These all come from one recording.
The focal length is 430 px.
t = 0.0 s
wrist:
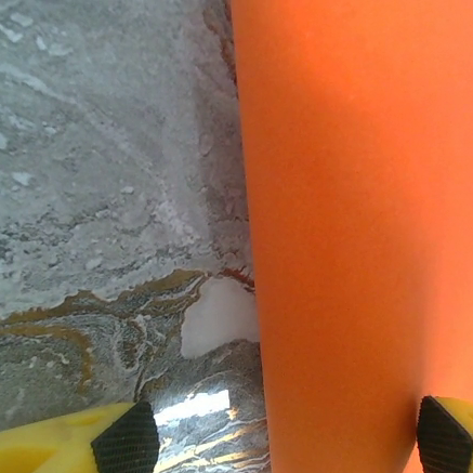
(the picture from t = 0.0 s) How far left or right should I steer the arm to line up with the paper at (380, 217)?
1.9 cm to the right
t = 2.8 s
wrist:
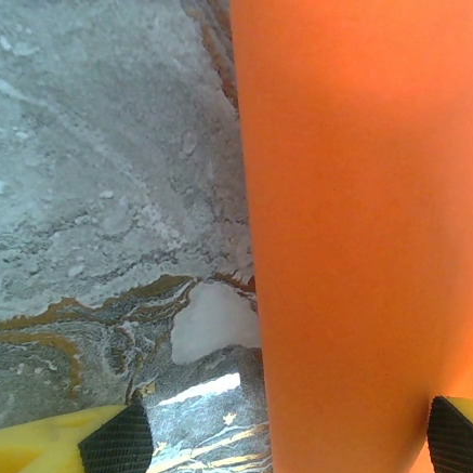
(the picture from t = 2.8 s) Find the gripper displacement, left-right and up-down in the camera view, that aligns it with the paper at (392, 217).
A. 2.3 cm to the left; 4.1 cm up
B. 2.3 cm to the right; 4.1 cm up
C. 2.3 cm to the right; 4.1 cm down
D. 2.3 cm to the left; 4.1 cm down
B.
